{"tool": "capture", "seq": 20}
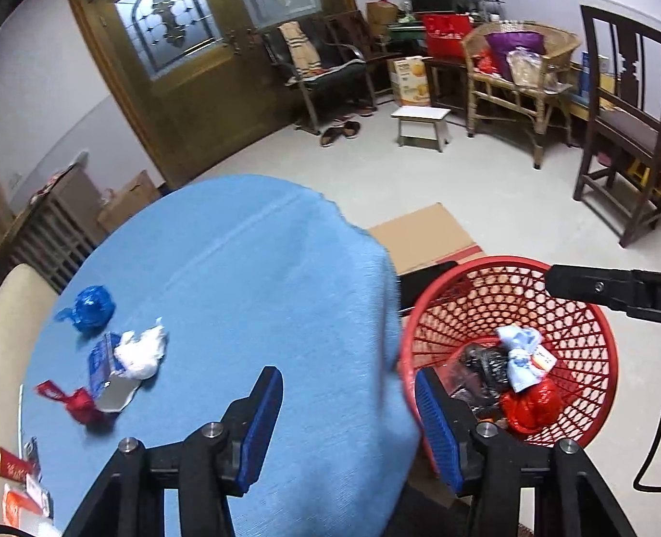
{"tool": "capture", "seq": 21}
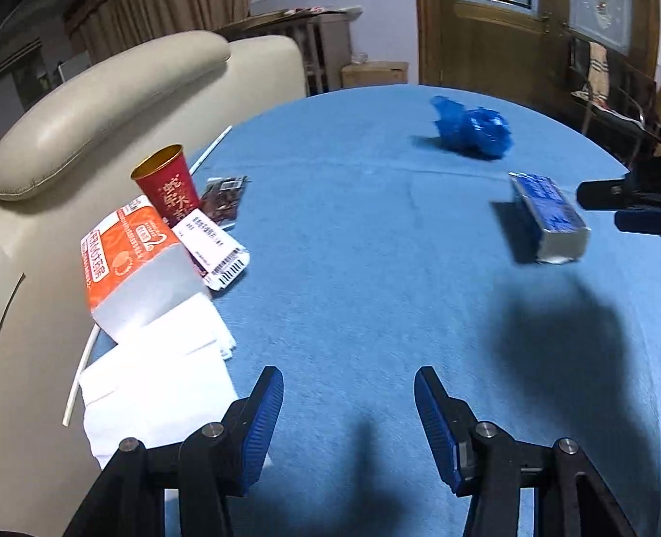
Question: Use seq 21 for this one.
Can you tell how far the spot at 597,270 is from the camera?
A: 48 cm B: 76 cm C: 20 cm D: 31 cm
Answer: C: 20 cm

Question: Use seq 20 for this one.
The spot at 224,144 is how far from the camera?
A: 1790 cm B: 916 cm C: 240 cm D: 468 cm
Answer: C: 240 cm

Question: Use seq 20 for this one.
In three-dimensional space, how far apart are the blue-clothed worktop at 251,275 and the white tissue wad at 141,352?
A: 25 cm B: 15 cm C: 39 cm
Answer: B: 15 cm

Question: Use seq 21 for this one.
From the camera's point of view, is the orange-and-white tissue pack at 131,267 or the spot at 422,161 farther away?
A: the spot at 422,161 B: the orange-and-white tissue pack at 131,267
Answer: A: the spot at 422,161

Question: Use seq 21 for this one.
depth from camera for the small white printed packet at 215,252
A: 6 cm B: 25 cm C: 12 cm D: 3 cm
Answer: B: 25 cm

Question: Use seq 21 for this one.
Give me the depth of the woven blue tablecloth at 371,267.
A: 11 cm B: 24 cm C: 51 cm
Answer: B: 24 cm

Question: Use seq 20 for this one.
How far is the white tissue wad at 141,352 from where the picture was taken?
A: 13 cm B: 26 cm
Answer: B: 26 cm

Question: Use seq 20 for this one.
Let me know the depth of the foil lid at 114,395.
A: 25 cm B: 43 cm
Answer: A: 25 cm

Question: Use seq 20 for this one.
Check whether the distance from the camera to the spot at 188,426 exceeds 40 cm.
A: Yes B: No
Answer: B: No

